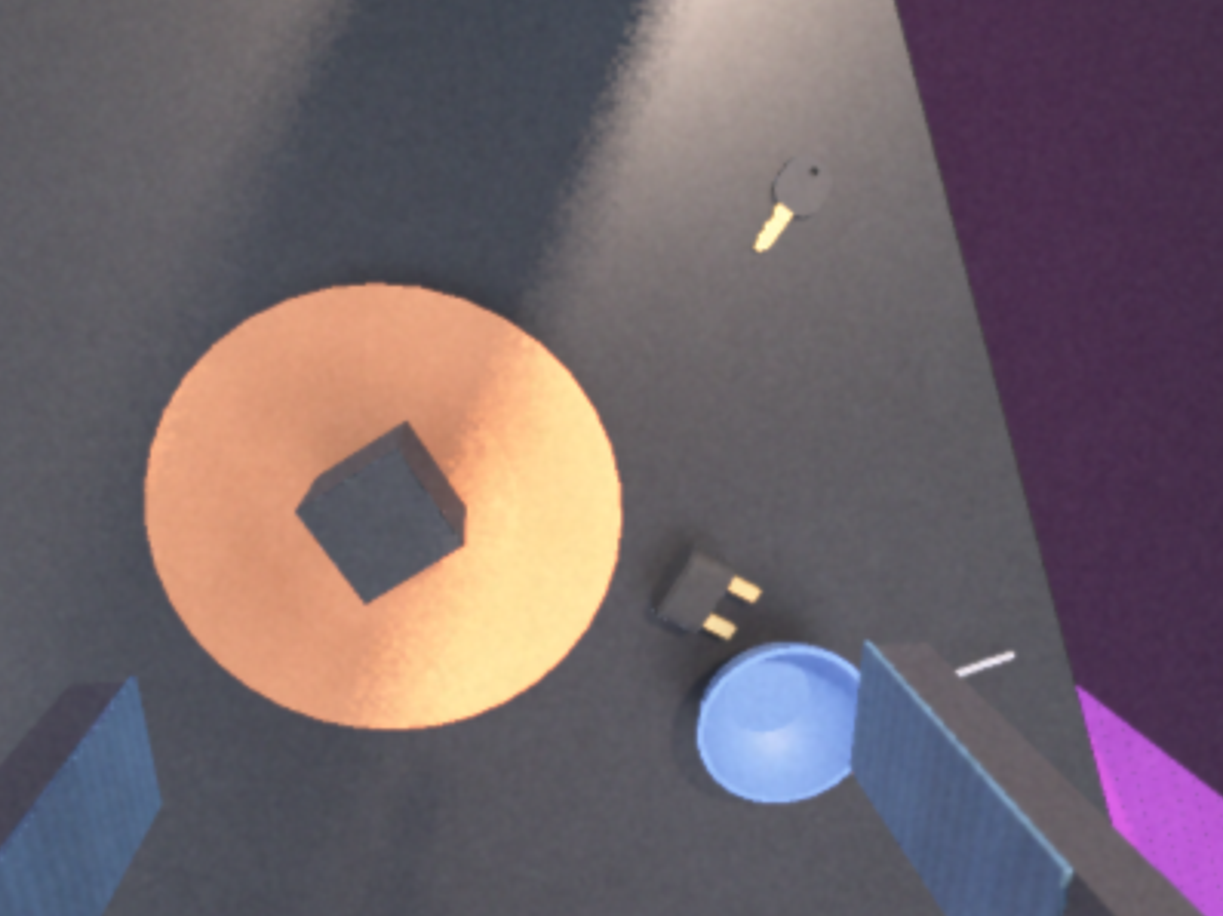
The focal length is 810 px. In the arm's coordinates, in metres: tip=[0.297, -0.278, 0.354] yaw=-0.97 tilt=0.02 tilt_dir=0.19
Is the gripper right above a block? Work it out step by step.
Block: pixel (385, 514)
Going straight down, the gripper lands at: (486, 368)
Offset right in the image ≈ -0.043 m
Offset up in the image ≈ -0.050 m
Image right, in the arm's axes = (cos(yaw), sin(yaw)) = (cos(-0.97), sin(-0.97)) = (0.565, -0.825)
Image up, in the arm's axes = (-sin(yaw), cos(yaw)) = (0.825, 0.565)
Move = offset right × image right + offset up × image up = -0.043 × (0.565, -0.825) + (-0.050) × (0.825, 0.565) = (-0.066, 0.007) m
Goal = tip + move = (0.297, -0.278) + (-0.066, 0.007) = (0.231, -0.271) m
Distance to move = √((-0.066)² + 0.007²) = 0.066 m
Lined up (within 0.02 m)? 0.066 ≥ 0.02, so no
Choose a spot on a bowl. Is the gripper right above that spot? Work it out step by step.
Bowl: pixel (778, 720)
Going straight down, the gripper lands at: (486, 368)
Offset right in the image ≈ 0.142 m
Offset up in the image ≈ -0.191 m
Image right, in the arm's axes = (cos(yaw), sin(yaw)) = (cos(-0.97), sin(-0.97)) = (0.565, -0.825)
Image up, in the arm's axes = (-sin(yaw), cos(yaw)) = (0.825, 0.565)
Move = offset right × image right + offset up × image up = 0.142 × (0.565, -0.825) + (-0.191) × (0.825, 0.565) = (-0.077, -0.225) m
Goal = tip + move = (0.297, -0.278) + (-0.077, -0.225) = (0.220, -0.503) m
Distance to move = √((-0.077)² + (-0.225)²) = 0.238 m
Lined up (within 0.02 m)? 0.238 ≥ 0.02, so no
